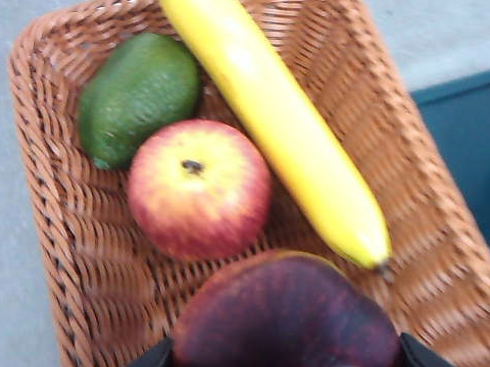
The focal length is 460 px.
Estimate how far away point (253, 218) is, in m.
0.226
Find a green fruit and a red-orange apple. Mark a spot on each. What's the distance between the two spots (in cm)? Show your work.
Green fruit: at (138, 96), depth ≈ 24.3 cm
Red-orange apple: at (200, 186), depth ≈ 21.1 cm
Offset in the image plane ≈ 6.4 cm
Depth offset = 24.3 - 21.1 = 3.2 cm
Total distance = √(offset in the image plane² + depth offset²) = √(6.4² + 3.2²) = 7.2 cm
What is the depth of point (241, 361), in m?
0.100
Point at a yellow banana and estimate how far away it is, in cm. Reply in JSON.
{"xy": [281, 126], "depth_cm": 24.9}
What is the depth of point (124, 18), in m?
0.265
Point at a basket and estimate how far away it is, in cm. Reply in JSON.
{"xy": [464, 289], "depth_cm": 22.2}
